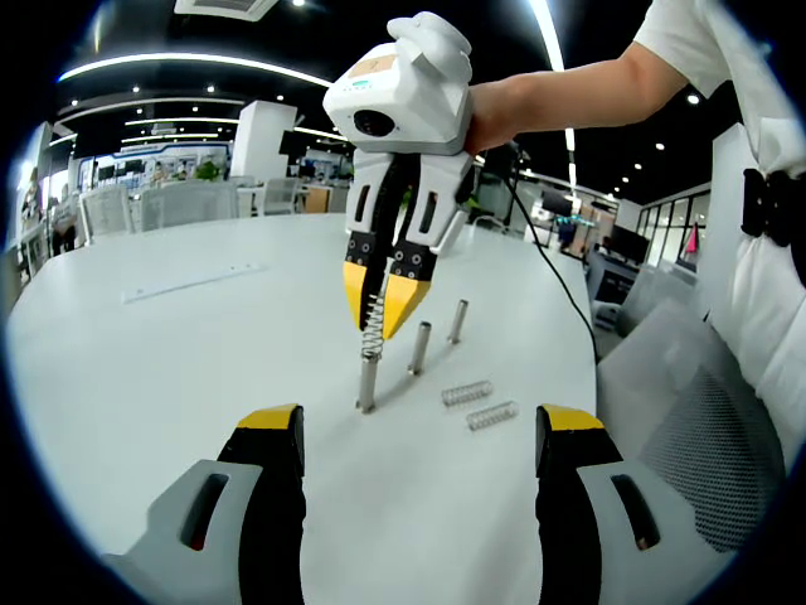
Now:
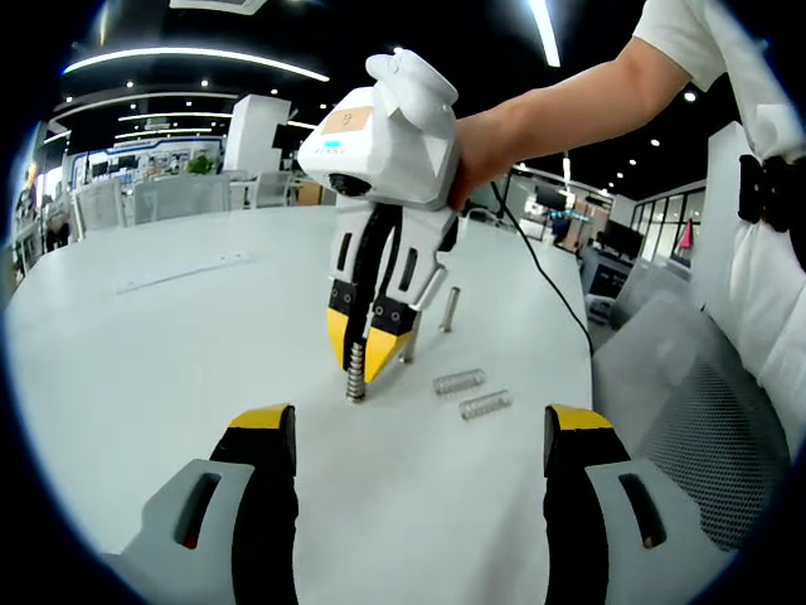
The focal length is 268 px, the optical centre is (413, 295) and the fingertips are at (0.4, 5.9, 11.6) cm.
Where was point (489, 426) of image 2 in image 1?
[496, 436]
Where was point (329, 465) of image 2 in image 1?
[338, 473]
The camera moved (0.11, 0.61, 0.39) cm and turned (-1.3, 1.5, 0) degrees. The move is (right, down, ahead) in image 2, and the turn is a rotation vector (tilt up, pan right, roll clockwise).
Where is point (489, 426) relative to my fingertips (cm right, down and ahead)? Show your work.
Same point in image 1: (496, 436)
Lens distortion: too large to triangulate
Depth ≈ 20.4 cm
Right of the camera ≈ 6.5 cm
Down from the camera ≈ 11.3 cm
Offset = (right, down, depth) − fingertips = (6.5, 11.3, 20.4) − (0.4, 5.9, 11.6) = (6.1, 5.4, 8.8) cm
Would closing now pinch that exact spot? no
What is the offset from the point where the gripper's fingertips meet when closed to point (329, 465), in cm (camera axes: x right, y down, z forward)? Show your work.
Same point in image 1: (338, 473)
Lens distortion: too large to triangulate
Depth ≈ 14.4 cm
Right of the camera ≈ -5.6 cm
Down from the camera ≈ 11.3 cm
Offset = (right, down, depth) − fingertips = (-5.6, 11.3, 14.4) − (0.4, 5.9, 11.6) = (-6.0, 5.4, 2.8) cm
Would closing now pinch that exact spot? no
